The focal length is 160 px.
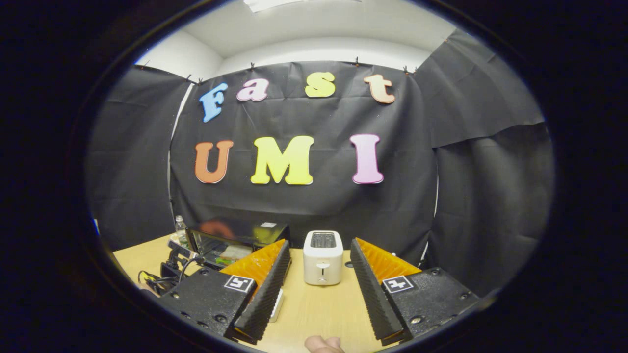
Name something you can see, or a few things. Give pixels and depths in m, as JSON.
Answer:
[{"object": "toaster", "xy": [322, 257], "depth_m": 0.410}, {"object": "oven", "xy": [230, 240], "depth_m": 0.385}]

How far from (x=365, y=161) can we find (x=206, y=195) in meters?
1.011

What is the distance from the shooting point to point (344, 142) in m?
0.822

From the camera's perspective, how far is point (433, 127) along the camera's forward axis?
28.13 inches

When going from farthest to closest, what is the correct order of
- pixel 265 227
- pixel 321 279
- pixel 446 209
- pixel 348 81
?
1. pixel 348 81
2. pixel 446 209
3. pixel 265 227
4. pixel 321 279

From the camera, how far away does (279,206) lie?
832mm

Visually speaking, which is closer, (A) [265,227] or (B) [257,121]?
(A) [265,227]

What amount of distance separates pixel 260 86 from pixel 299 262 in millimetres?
1193

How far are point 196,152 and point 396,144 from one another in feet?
4.245

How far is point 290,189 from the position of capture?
834 millimetres

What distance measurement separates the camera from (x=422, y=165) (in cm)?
75.9

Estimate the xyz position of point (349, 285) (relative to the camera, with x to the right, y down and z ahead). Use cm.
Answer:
(11.2, 40.2, 40.5)

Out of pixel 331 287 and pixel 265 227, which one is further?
pixel 265 227

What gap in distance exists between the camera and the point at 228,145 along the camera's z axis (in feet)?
2.793

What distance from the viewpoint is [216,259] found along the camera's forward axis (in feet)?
1.406

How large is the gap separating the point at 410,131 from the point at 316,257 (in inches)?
35.06

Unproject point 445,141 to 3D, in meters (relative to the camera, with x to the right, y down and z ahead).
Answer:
(0.717, -0.238, 0.623)

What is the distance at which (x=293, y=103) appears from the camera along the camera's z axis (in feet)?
2.774
